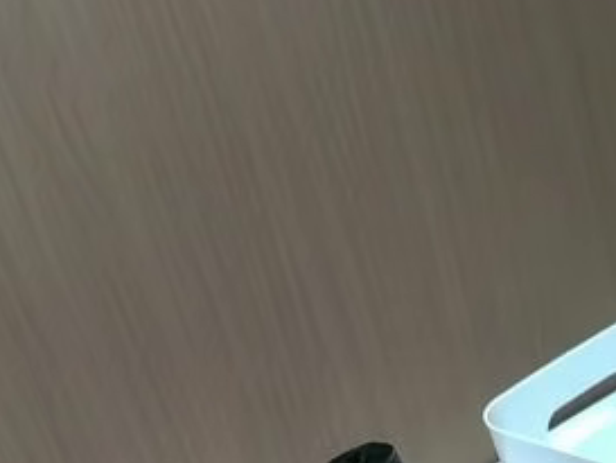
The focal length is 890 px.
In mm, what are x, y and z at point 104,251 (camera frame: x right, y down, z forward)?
(-122, 12, 526)

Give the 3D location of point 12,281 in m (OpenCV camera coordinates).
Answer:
(-0.170, 0.028, 0.500)

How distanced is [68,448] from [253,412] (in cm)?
12.5

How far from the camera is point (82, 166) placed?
1.698ft

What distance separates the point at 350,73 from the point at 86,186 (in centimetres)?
19.4

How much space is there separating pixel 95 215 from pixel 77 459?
0.484 ft

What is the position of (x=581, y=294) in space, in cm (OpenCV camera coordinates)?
(21.5, 5.1, 71.7)

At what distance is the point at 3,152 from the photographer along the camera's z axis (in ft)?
1.625

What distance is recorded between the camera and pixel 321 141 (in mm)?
595

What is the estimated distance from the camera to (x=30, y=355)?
1.660 ft

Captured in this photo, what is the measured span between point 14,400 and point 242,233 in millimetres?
174

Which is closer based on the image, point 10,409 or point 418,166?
point 10,409

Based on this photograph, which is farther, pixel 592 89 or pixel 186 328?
pixel 592 89

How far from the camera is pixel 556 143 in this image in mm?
692

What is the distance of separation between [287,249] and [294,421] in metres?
0.116

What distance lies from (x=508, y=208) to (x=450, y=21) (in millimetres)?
143

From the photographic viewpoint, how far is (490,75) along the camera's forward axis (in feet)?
2.159

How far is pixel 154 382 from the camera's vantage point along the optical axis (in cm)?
54.5

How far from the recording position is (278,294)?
58.5 cm

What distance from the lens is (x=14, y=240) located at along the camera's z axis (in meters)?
0.500

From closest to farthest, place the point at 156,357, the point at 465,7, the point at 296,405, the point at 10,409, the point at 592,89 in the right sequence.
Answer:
the point at 10,409, the point at 156,357, the point at 296,405, the point at 465,7, the point at 592,89

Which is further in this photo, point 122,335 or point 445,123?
point 445,123

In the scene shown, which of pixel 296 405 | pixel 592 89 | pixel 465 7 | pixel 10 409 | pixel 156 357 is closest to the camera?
pixel 10 409
